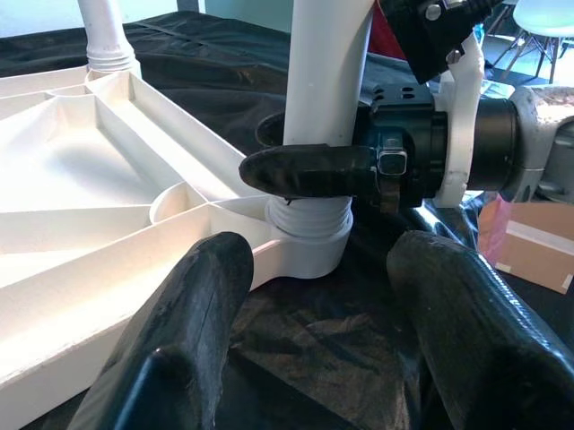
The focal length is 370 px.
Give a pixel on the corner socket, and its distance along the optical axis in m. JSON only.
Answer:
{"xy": [310, 246], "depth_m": 0.198}

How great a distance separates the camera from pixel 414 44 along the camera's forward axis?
13.8 centimetres

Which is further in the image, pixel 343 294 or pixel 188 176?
pixel 188 176

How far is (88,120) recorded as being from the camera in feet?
1.015

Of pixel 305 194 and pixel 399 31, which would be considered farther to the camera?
pixel 305 194

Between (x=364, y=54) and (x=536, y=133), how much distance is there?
8.3 cm

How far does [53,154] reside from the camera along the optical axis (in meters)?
0.281

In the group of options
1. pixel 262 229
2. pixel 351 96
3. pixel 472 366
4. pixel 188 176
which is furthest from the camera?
pixel 188 176

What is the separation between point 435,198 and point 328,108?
0.221ft

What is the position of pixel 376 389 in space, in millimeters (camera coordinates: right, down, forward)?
(40, 81, 169)

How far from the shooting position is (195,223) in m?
0.206

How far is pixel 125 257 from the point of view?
182 millimetres

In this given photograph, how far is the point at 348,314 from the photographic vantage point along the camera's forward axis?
0.648 feet

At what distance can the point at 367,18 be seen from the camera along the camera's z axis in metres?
0.145

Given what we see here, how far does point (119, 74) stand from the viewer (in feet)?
1.162

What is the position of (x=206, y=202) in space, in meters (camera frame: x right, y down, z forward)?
(-0.049, -0.007, 0.211)

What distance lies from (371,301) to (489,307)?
144 millimetres

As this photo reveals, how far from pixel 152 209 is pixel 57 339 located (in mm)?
79
